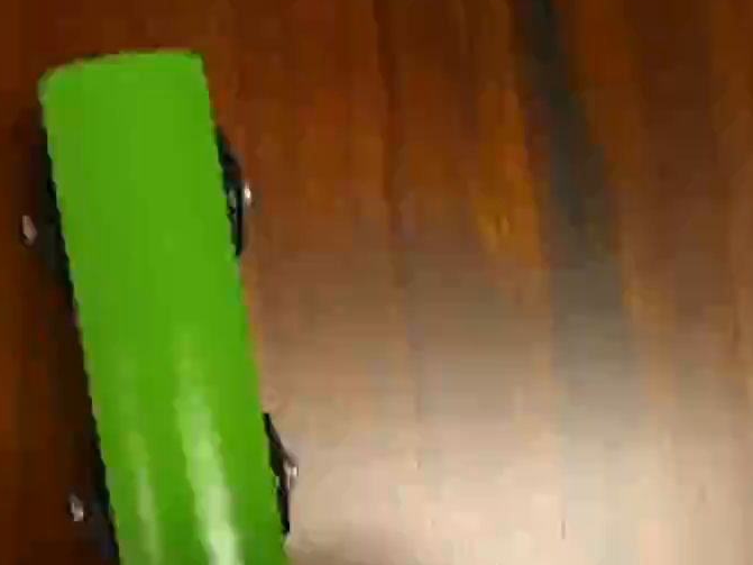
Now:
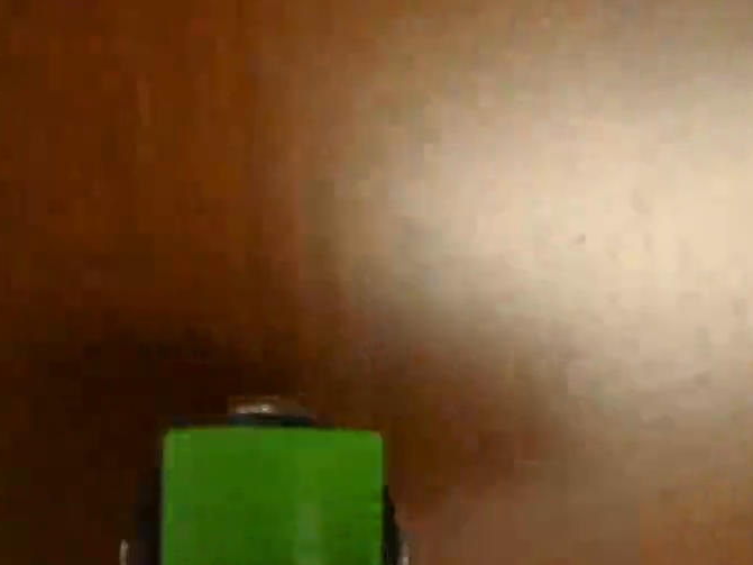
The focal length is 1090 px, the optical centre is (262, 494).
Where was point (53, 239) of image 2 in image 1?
out of view
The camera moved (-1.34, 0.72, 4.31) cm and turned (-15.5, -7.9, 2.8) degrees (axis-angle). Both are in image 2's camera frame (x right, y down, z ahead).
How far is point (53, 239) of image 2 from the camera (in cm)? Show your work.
Match in image 1: out of view, so can't triangulate
Depth ~ 13.4 cm
